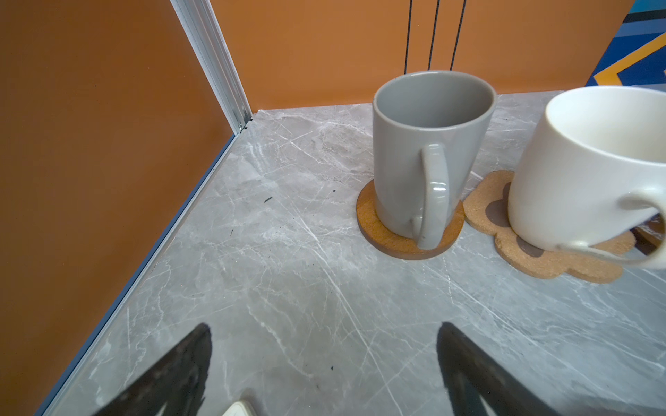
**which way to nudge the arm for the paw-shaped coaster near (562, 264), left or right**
right

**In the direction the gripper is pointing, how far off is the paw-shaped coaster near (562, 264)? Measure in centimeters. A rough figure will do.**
around 9 cm

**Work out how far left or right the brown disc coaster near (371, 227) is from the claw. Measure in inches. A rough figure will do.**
right: 2 in

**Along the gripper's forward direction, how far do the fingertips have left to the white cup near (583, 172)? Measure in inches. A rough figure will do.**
around 3 in

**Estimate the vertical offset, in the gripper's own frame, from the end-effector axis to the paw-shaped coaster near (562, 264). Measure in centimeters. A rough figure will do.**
down: 4 cm

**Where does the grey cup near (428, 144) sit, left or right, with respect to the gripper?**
right

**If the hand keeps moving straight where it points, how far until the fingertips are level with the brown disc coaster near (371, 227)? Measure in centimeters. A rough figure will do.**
around 14 cm

